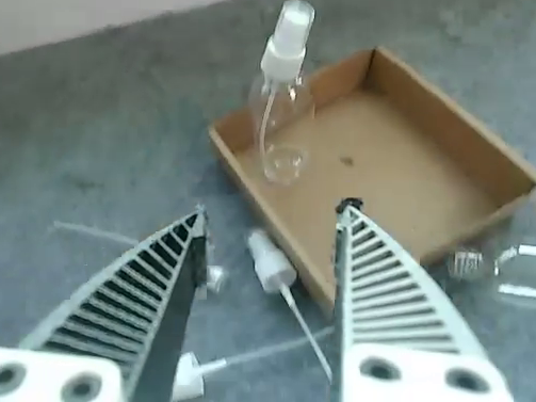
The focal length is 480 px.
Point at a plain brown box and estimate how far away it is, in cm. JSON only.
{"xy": [395, 145], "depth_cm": 36.4}
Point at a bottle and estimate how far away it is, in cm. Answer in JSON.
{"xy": [281, 102], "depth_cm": 29.8}
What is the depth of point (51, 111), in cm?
43.5
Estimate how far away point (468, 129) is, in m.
0.323
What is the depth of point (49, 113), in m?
0.433
